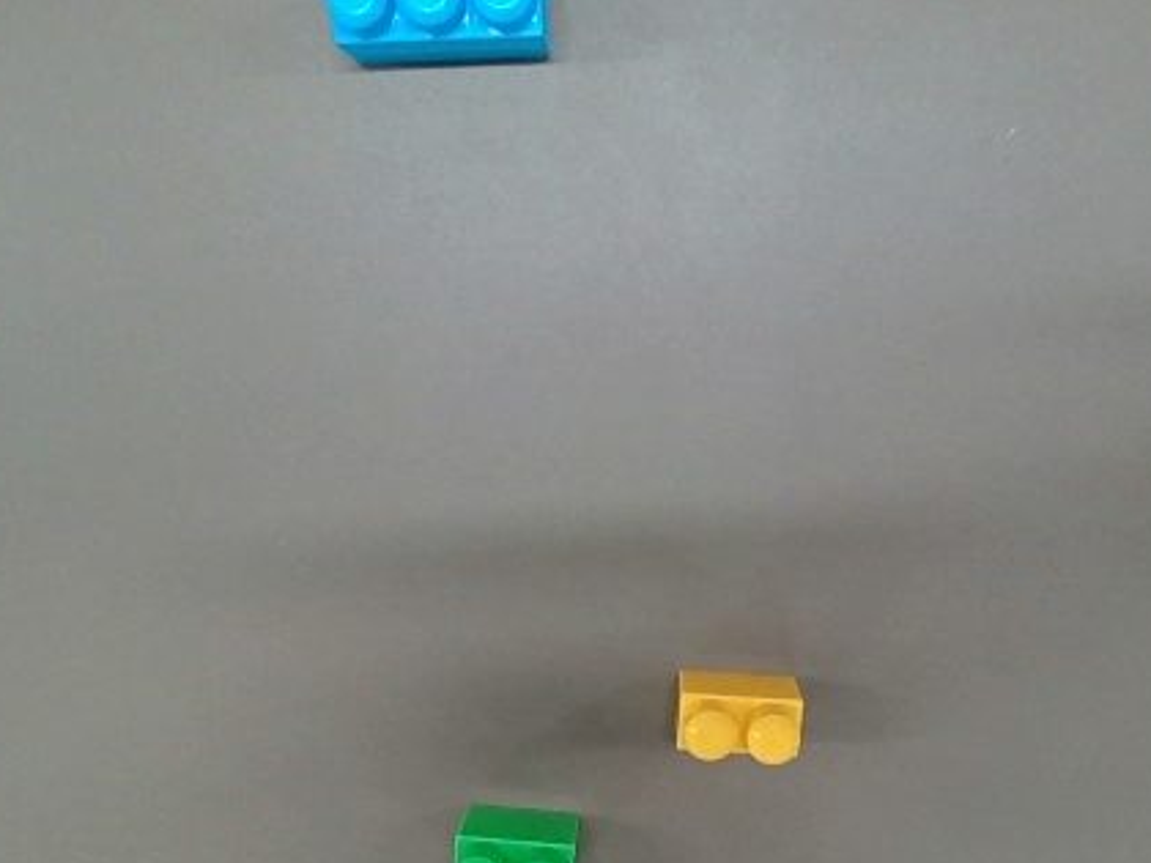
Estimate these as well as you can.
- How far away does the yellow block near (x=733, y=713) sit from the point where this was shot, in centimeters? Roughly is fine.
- 53cm
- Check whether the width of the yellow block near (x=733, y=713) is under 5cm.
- yes
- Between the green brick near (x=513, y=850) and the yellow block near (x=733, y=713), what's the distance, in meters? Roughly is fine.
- 0.14m
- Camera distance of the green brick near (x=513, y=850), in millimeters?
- 551mm
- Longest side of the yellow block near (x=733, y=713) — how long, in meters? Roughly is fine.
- 0.06m
